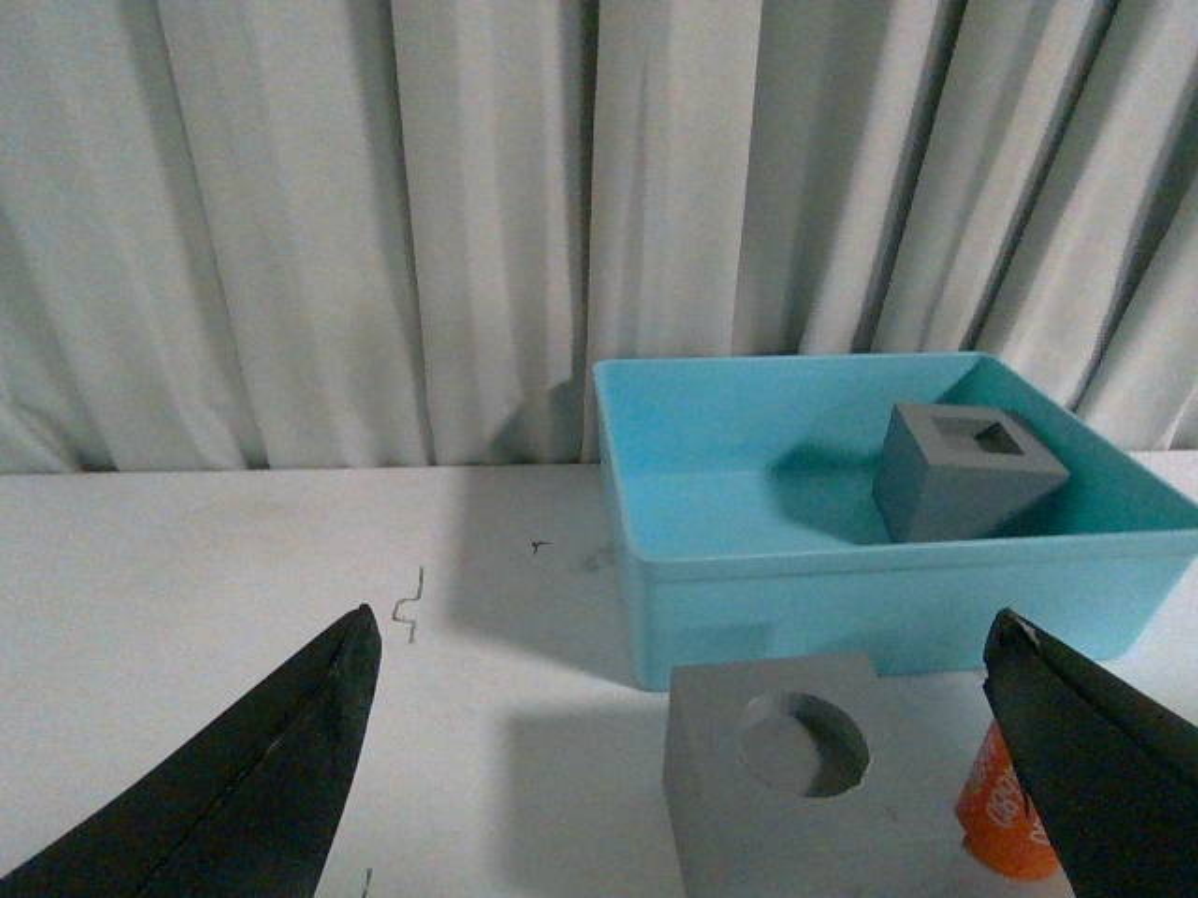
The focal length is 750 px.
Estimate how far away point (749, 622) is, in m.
0.389
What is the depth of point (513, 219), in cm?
51.1
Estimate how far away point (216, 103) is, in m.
0.462
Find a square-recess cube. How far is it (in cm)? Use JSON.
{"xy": [963, 468], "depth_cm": 47.0}
